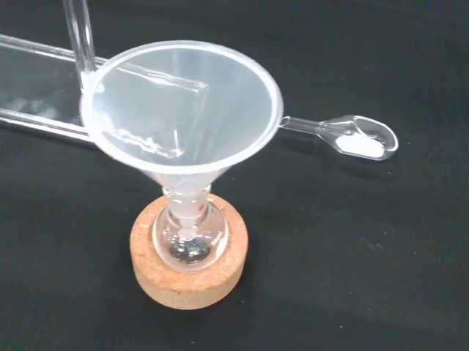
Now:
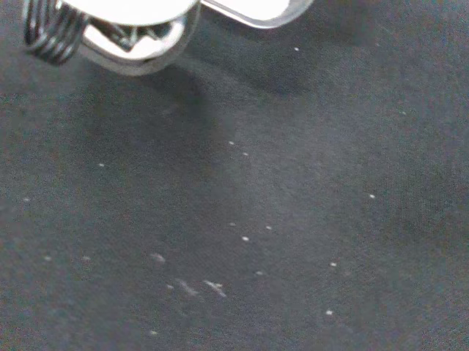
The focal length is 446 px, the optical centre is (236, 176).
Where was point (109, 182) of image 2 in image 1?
[343, 216]
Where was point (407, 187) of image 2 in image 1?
[438, 215]
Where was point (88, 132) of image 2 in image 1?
[333, 201]
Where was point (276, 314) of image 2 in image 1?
[403, 252]
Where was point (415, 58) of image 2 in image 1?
[435, 170]
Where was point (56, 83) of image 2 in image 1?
[318, 187]
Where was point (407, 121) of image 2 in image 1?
[435, 193]
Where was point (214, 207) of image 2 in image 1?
[376, 222]
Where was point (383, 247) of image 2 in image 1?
[433, 233]
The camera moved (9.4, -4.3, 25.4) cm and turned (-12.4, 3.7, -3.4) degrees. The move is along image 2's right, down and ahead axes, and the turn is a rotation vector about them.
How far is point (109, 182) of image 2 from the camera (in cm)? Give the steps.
Same point in image 1: (343, 216)
Lens distortion: small
Without the rotation = (343, 216) rotated by (12.4, -3.7, 3.4) degrees = (313, 125)
Shift in x = 313 - 109 = 204 px
Pixels from centre = 313 - 236 = 77 px
Depth = (focal length × move right - pixels from centre × move ahead) / shift = (446 × 9.4 - 77 × 25.4) / 204 = (4192.4 - 1955.8) / 204 = 2236.6 / 204 = 11.0 cm
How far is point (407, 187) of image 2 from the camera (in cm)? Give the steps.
Same point in image 1: (438, 215)
Lens distortion: small
Without the rotation = (438, 215) rotated by (12.4, -3.7, 3.4) degrees = (405, 129)
Shift in y = 129 - 187 = -58 px
Pixels from centre = 129 - 176 = -47 px
Depth = (focal length × move down - pixels from centre × move ahead) / shift = (446 × (-4.3) - (-47) × 25.4) / (-58) = (-1917.8 - (-1193.8)) / (-58) = -724 / (-58) = 12.5 cm
